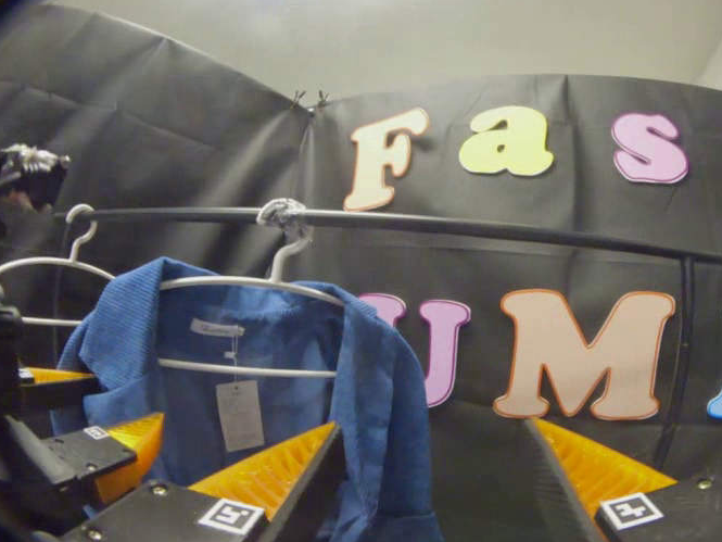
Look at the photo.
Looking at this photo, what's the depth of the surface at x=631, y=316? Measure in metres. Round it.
0.50
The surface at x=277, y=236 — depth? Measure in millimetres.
1068
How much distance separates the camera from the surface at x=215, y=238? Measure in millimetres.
896
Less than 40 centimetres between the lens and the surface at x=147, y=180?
no
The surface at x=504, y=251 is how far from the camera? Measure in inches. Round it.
27
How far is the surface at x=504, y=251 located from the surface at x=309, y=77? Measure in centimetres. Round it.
121
